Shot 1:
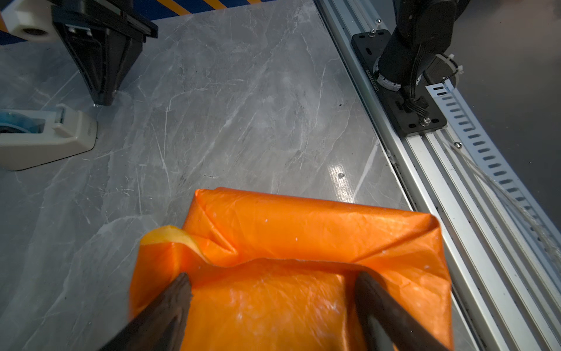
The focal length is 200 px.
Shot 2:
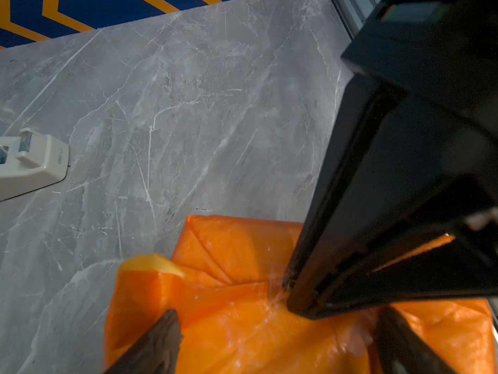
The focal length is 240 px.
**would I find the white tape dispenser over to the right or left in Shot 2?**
left

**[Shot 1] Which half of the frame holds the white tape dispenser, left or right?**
left

